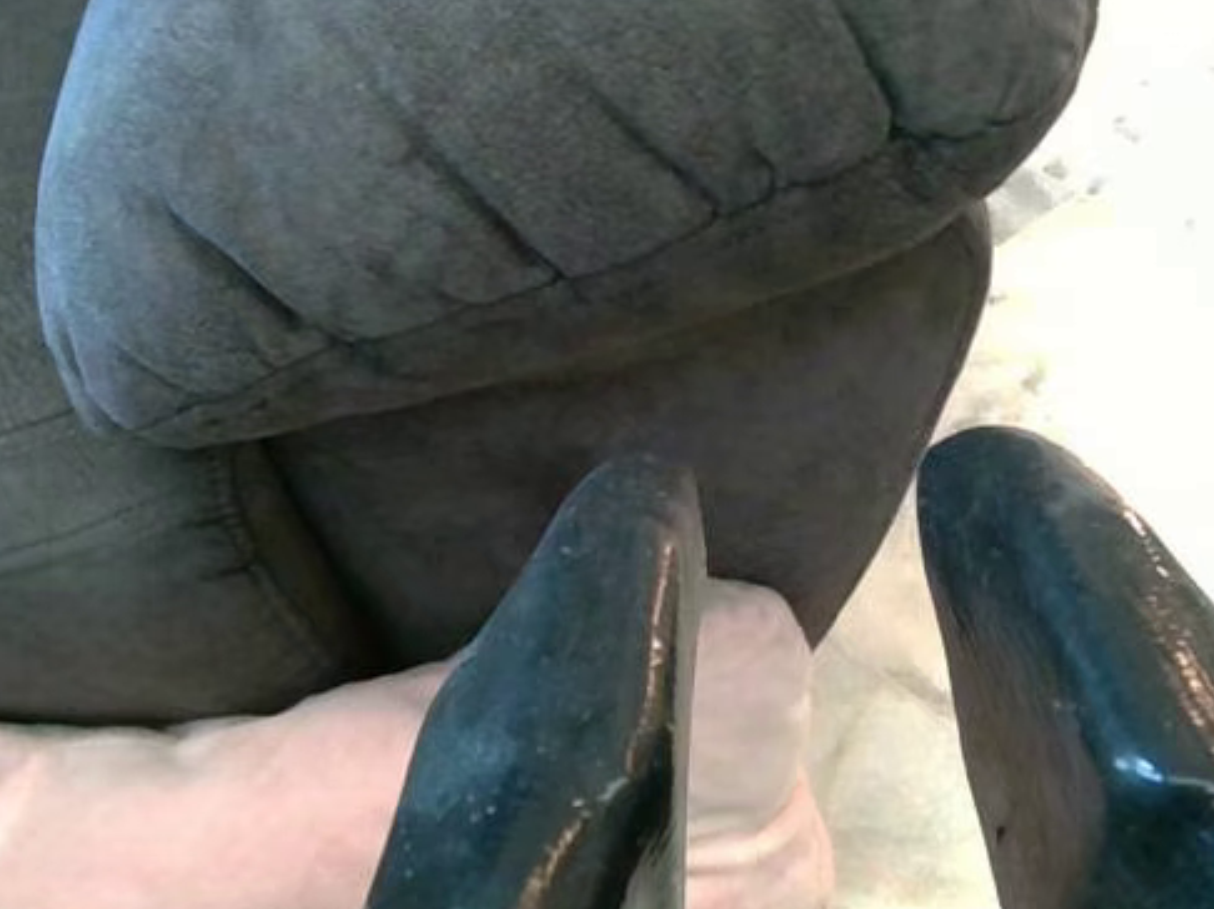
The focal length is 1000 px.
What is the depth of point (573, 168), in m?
0.19
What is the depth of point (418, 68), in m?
0.19
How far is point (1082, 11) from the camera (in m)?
0.21
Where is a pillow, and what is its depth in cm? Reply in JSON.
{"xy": [380, 158], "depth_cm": 19.5}
